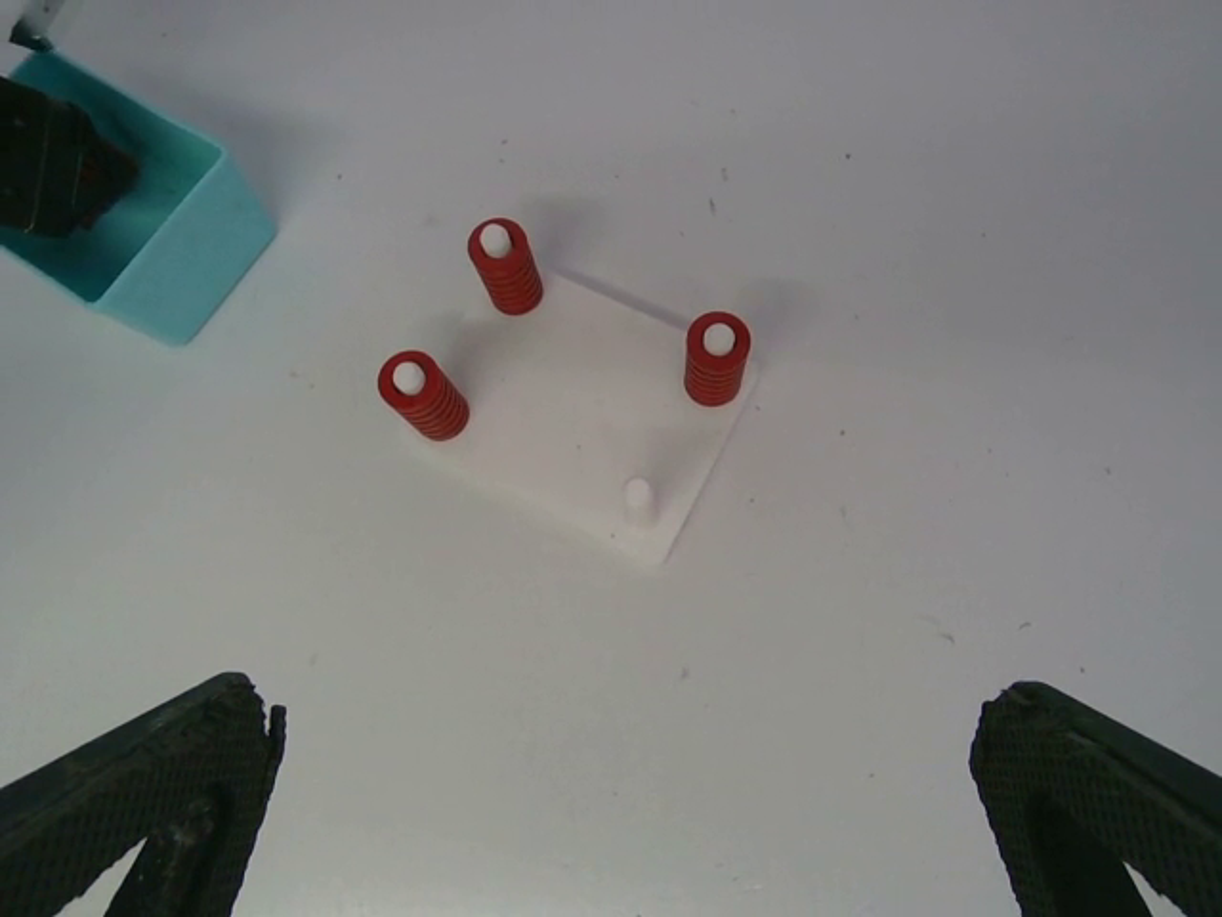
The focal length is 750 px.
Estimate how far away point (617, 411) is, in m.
0.407
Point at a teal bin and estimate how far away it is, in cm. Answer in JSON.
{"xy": [167, 253], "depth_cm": 38.3}
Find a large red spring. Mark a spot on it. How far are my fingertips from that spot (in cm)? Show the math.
Where the fingertips would meet: pixel (617, 718), depth ≈ 9.6 cm
Large red spring: pixel (718, 339), depth ≈ 34.8 cm
Ahead = object depth - fingertip depth = 34.8 - 9.6 = 25.2 cm
Right of the fingertips ≈ 4.8 cm
Down from the fingertips ≈ -9.0 cm
Distance = √(ahead² + right² + down²) = √(25.2² + 4.8² + (-9.0)²) = 27.2 cm
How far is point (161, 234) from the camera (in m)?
0.374
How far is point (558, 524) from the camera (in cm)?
39.6
